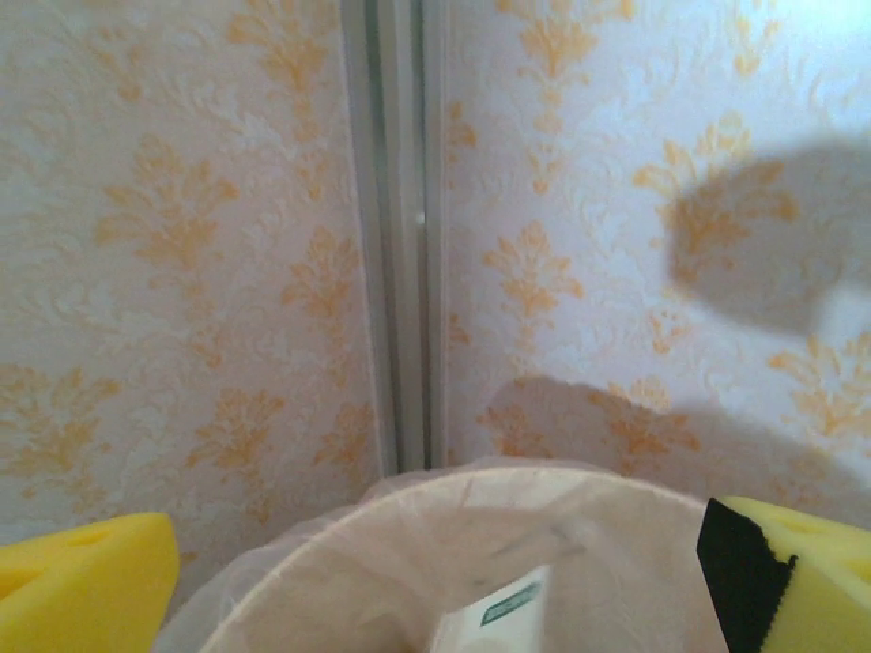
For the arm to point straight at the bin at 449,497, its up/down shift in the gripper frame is 4 inches down.
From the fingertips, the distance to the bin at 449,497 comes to 6 inches.
